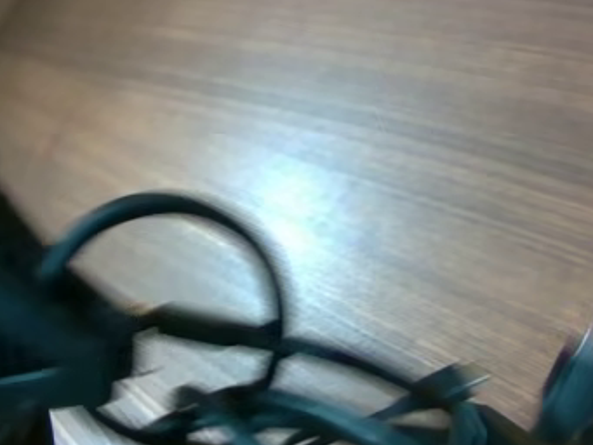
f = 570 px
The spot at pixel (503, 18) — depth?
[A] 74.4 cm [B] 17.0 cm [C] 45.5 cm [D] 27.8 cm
C
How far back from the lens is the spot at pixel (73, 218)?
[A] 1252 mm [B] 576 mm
B
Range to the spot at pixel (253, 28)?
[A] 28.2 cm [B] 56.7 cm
B
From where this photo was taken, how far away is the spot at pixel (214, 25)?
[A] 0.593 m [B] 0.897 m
A
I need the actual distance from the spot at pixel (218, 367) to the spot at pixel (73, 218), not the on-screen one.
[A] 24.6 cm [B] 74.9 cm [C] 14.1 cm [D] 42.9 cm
A
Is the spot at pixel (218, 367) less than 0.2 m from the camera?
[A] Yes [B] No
B
